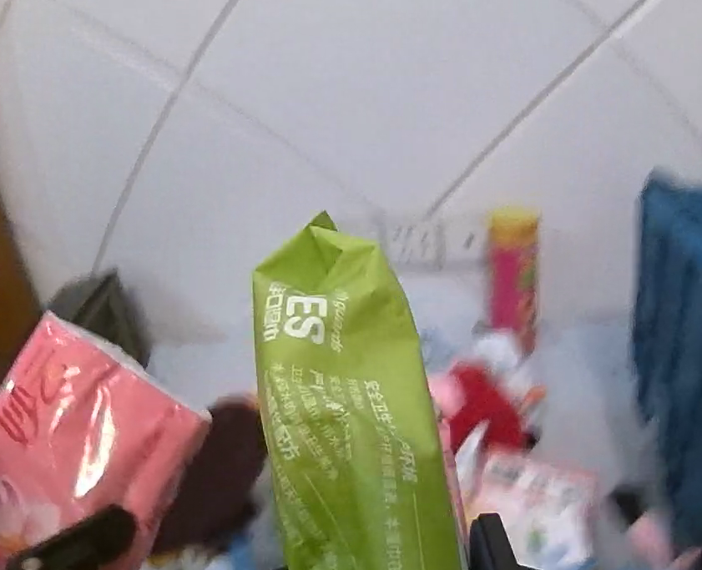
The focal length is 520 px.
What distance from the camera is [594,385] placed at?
0.609m

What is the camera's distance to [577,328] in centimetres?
73.4

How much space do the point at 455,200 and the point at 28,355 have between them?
64.6 centimetres

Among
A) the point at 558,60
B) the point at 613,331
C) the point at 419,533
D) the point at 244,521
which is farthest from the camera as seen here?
the point at 613,331

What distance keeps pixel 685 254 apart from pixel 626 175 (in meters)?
0.403

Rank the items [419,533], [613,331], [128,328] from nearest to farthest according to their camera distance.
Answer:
1. [419,533]
2. [613,331]
3. [128,328]

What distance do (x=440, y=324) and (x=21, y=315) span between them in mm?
786

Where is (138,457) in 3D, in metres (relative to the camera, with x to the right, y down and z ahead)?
(-0.078, 0.059, 0.168)

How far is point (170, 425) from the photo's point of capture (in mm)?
178

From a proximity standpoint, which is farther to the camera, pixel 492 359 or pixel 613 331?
pixel 613 331

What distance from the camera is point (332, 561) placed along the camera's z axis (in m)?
0.076

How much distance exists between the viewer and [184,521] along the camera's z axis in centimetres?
43.3

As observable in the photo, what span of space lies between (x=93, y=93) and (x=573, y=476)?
86.8 centimetres

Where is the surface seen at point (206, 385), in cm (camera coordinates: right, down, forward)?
(-22.5, 14.7, 76.6)

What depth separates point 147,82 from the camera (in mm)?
722

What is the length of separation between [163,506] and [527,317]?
0.586 m

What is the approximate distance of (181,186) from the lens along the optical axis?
791 mm

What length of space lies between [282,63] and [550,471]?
0.623 m

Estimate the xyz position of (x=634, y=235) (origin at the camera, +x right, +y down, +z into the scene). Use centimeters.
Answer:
(42.4, -9.2, 70.0)

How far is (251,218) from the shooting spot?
798 mm

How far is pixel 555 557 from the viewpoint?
0.333 meters

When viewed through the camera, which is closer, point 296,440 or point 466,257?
point 296,440
